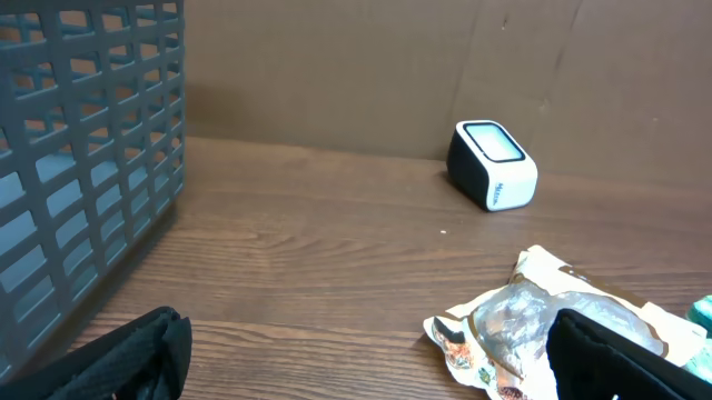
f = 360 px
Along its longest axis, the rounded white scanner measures 5.6 inches.
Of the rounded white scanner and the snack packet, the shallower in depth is the snack packet.
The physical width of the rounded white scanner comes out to 3.9 inches.
